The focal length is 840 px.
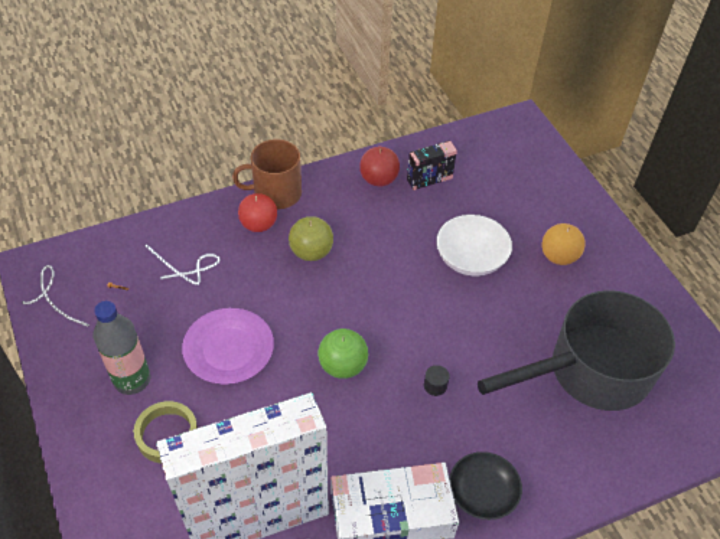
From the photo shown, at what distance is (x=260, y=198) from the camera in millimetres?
1504

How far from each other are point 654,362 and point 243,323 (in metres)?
0.677

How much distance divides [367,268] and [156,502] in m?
0.542

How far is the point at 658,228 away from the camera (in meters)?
2.790

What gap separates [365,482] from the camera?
1.174 metres

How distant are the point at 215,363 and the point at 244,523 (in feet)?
1.033

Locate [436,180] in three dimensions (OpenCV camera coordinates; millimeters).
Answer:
(145, -168, 1618)

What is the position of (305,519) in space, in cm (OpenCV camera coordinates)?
(-7.9, 36.0, 118.6)

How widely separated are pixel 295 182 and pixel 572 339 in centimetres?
56.4

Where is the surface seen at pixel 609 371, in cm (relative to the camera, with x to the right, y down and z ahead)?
(40.6, 16.6, 136.5)

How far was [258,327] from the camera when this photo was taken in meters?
1.392

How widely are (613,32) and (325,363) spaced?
1716mm

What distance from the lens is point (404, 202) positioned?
159.2 cm

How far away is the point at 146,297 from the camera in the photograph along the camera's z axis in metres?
1.441

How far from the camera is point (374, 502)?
1155mm

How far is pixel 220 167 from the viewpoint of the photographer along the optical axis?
2.919m

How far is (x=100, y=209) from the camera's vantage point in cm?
278.7
